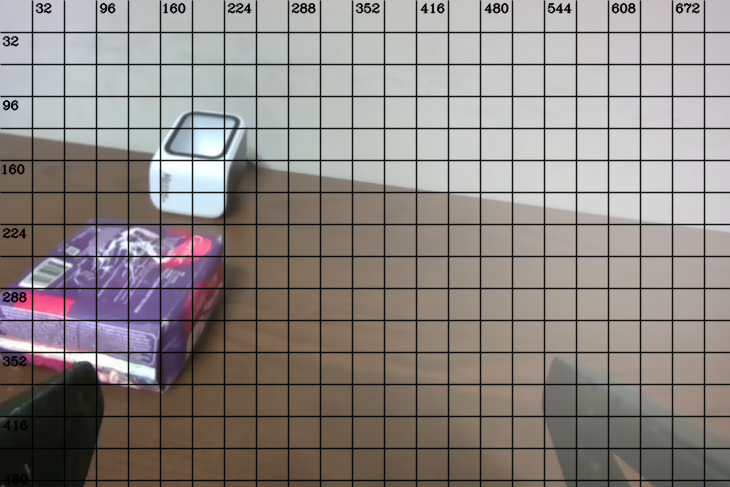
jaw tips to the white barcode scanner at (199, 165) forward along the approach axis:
37.6 cm
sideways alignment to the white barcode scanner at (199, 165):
12.5 cm left
